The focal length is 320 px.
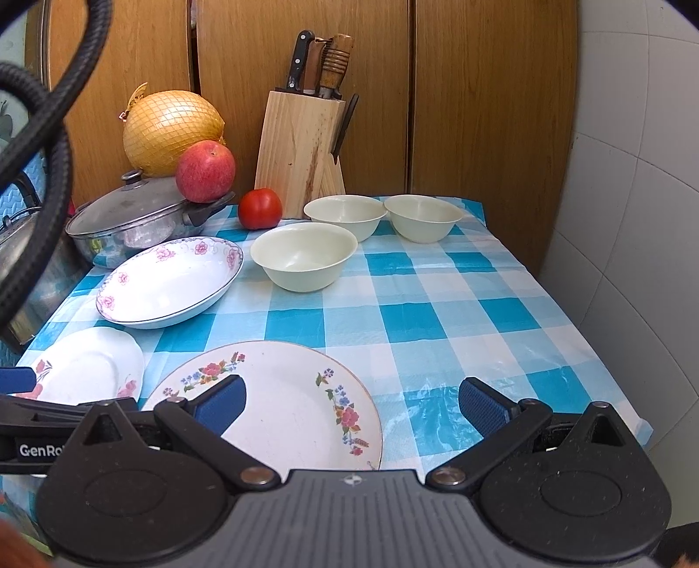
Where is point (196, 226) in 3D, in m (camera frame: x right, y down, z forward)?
(-0.216, -0.108, 0.408)

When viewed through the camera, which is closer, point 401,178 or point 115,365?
point 115,365

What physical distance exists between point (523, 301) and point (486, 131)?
0.387m

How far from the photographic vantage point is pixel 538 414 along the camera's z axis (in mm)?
75

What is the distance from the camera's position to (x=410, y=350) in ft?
0.939

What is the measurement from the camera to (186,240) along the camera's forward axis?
0.399m

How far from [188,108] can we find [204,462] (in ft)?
1.685

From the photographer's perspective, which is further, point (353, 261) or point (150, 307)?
point (353, 261)

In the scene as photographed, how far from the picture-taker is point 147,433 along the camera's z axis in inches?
2.94

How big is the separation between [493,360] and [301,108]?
1.405 feet

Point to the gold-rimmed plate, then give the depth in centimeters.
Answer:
(284,393), 23.8 centimeters

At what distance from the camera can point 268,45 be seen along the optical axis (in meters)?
0.414

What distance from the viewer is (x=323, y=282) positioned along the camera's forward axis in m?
0.342

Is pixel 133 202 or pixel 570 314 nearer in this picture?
pixel 133 202

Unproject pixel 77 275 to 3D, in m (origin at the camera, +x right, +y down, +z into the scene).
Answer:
(-0.460, -0.048, 0.400)

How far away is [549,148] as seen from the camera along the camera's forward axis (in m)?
0.553

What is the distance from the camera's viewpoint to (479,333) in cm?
30.3

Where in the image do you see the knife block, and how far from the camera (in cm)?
(301, 153), 46.7 cm

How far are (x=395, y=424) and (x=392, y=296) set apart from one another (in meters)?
0.161
